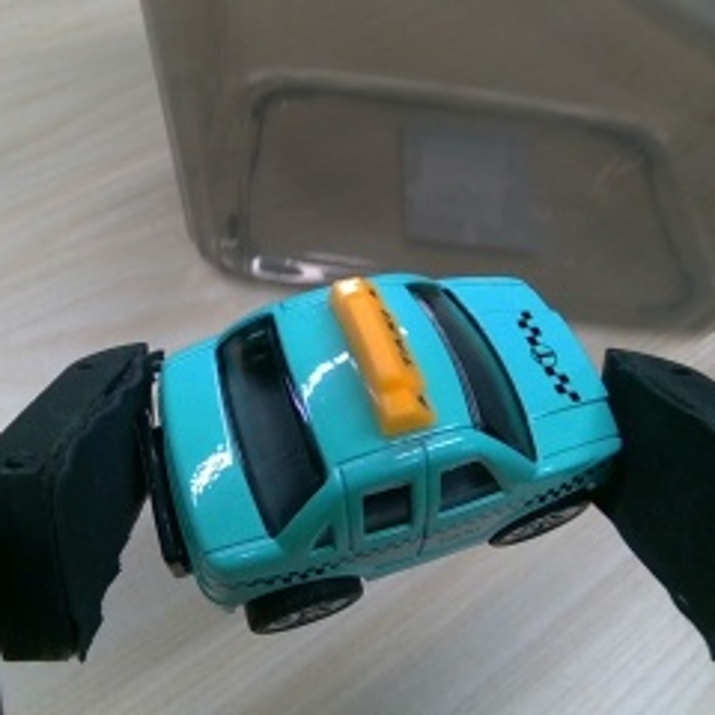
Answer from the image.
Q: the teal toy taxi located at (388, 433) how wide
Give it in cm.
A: 4.0
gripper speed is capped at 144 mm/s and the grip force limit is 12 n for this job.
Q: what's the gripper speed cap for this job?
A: the gripper speed is capped at 144 mm/s.
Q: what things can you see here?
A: there's a teal toy taxi, two black gripper fingers, a clear plastic container and a light wood-look surface.
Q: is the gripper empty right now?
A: no, it's holding a toy car.
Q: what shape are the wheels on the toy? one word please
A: round
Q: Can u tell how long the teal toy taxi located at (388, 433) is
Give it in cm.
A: 6.2
